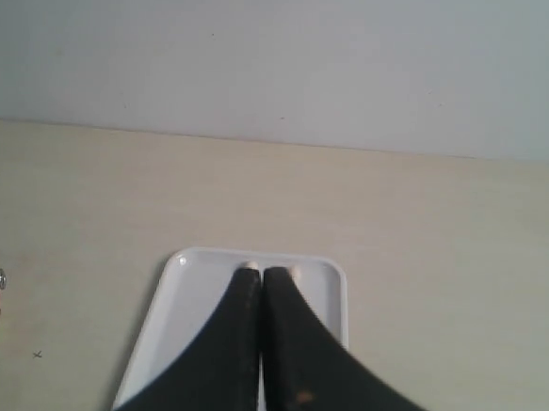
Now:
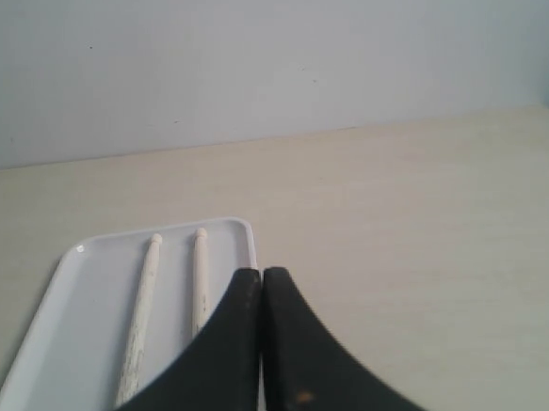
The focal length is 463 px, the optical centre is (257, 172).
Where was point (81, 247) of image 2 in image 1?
[183, 260]
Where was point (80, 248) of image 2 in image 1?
[182, 261]
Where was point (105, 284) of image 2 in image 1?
[203, 306]
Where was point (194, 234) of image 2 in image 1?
[287, 270]
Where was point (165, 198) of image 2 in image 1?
[262, 210]
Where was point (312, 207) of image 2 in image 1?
[409, 263]
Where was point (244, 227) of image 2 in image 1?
[338, 274]
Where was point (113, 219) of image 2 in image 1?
[212, 225]
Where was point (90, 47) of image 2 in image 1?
[213, 39]
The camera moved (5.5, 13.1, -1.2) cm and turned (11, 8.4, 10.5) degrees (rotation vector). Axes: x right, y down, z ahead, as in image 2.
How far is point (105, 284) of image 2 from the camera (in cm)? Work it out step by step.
Match in image 1: (203, 306)
Lens distortion: small
With the camera's turn undone = (203, 306) rotated by (-11, -8.4, -10.5) degrees = (162, 429)
Shift in y = 429 - 284 = 145 px
Pixels from centre = 429 - 172 = 257 px
Depth = (focal length * move down - pixels from centre * move ahead) / shift = (463 * 13.1 - 257 * (-1.2)) / 145 = (6065.3 - (-308.4)) / 145 = 6373.7 / 145 = 44.0 cm
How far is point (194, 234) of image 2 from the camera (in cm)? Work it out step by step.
Match in image 1: (287, 270)
Lens distortion: small
With the camera's turn undone = (287, 270) rotated by (-11, -8.4, -10.5) degrees = (246, 366)
Shift in y = 366 - 234 = 132 px
Pixels from centre = 366 - 172 = 194 px
Depth = (focal length * move down - pixels from centre * move ahead) / shift = (463 * 13.1 - 194 * (-1.2)) / 132 = (6065.3 - (-232.8)) / 132 = 6298.1 / 132 = 47.7 cm
